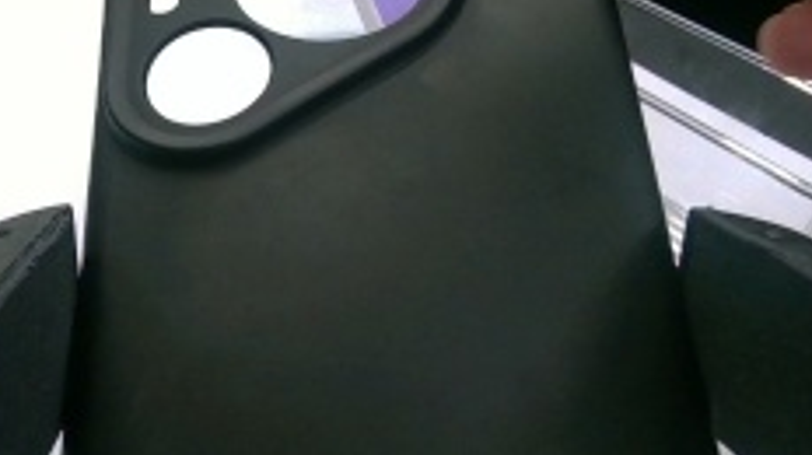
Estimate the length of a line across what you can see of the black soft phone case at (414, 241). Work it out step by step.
Physical size ≈ 6.6 cm
Endpoints: (89, 241), (666, 241)
Size in the image = 666 − 89 = 577 px
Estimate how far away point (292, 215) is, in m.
0.087
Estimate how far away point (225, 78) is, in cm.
35.9
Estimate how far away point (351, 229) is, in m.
0.086
